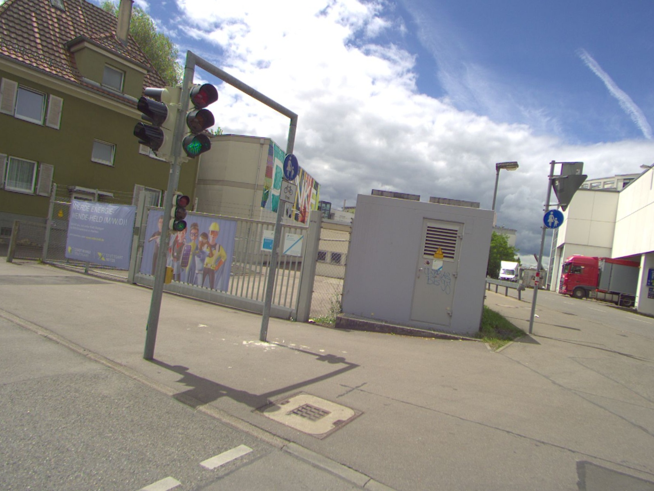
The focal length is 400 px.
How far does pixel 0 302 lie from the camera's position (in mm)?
7060

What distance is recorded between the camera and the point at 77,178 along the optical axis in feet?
60.5

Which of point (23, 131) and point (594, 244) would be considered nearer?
point (23, 131)

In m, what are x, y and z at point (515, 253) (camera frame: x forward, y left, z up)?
(75.63, -36.29, -1.47)

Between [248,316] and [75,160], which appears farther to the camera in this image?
[75,160]

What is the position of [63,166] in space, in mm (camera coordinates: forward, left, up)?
(18010, 11240, 3237)

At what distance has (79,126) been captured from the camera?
722 inches

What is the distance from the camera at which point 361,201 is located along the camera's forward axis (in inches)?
354

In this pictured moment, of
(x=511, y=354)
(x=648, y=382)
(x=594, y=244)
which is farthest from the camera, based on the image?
(x=594, y=244)

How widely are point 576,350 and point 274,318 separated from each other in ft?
20.0

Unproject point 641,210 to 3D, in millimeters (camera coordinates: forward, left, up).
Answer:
(32641, -26527, 2837)

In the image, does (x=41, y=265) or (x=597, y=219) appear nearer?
(x=41, y=265)

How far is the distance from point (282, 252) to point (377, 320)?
2536 millimetres

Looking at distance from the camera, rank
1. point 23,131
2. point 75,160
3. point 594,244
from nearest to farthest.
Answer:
point 23,131 < point 75,160 < point 594,244

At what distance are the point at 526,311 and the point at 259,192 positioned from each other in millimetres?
26736

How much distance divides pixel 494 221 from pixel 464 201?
86 centimetres

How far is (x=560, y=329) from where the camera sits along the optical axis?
9.74 m

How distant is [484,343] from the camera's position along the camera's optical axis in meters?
7.65

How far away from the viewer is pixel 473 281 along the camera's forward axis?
847cm

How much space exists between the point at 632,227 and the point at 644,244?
4938mm

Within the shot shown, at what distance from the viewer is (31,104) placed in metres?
20.6

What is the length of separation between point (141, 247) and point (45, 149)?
10.1 metres

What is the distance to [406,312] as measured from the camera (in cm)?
873
